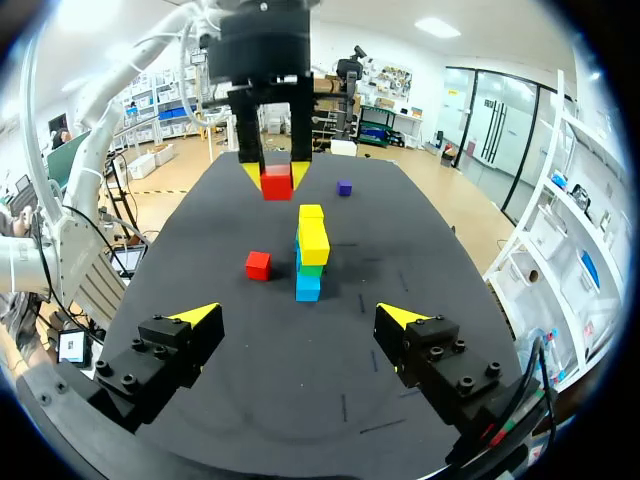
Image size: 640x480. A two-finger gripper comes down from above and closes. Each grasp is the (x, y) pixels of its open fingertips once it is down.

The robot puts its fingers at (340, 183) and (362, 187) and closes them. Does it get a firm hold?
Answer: No

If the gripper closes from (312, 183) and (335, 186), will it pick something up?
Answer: No

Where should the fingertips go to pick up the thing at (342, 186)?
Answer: [[331, 188], [354, 192]]

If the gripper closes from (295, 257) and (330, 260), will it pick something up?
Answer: Yes

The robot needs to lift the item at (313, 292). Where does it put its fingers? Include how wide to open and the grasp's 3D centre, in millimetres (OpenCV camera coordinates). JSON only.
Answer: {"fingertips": [[289, 248], [330, 233]], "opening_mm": 69, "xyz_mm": [6, 11, 296]}

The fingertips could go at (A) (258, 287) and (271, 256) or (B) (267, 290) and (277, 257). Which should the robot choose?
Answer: A

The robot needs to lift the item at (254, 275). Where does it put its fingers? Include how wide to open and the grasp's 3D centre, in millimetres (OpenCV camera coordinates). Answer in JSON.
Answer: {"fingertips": [[243, 267], [276, 273]], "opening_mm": 53, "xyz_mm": [-71, 57, 314]}

